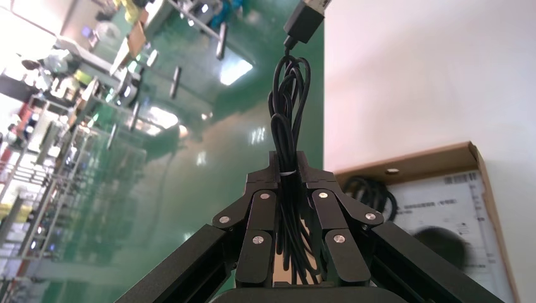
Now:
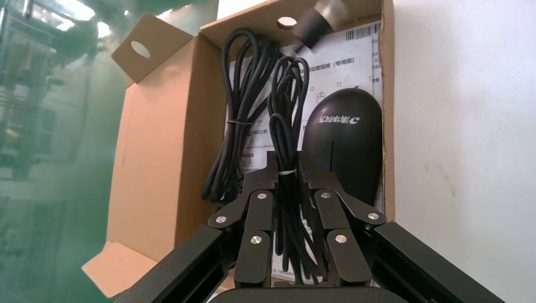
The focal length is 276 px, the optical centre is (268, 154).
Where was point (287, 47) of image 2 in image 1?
[392, 185]
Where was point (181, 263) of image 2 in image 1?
on the gripper
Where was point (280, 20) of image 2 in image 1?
[387, 170]
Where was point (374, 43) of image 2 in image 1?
[472, 188]
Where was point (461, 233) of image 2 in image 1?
out of view
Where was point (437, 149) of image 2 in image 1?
out of view
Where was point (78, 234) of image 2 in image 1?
out of view
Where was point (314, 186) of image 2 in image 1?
on the gripper
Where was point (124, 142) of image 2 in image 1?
hidden
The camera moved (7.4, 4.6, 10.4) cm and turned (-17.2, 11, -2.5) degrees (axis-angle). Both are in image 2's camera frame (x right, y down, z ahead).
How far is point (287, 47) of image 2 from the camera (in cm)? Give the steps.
Match in image 1: (392, 185)
Lens distortion: small
Corrected for the turn = (392, 185) rotated by (17.2, -11, 2.5) degrees = (334, 106)
Parallax in y = 106 − 47 = 59 px
Pixels from centre = 106 − 154 = -48 px
Depth = (focal length × move down − pixels from centre × move ahead) ÷ parallax = (276 × 4.6 − (-48) × 10.4) ÷ 59 = (1269.6 − (-499.2)) ÷ 59 = 1768.8 ÷ 59 = 30.0 cm
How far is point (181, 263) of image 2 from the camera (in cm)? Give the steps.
Match in image 1: it moves with the camera, so can't triangulate
Estimated depth ≈ 8.8 cm
